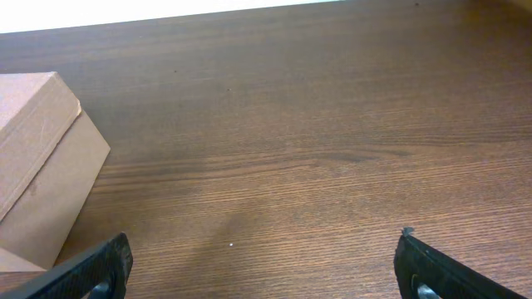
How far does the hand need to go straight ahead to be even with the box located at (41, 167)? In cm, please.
11.1 cm along the approach axis.
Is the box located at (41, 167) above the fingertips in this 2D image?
Yes.
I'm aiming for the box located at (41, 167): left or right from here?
Left.
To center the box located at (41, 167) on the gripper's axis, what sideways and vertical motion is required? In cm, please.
Move the gripper 17.4 cm to the left and 2.9 cm down.
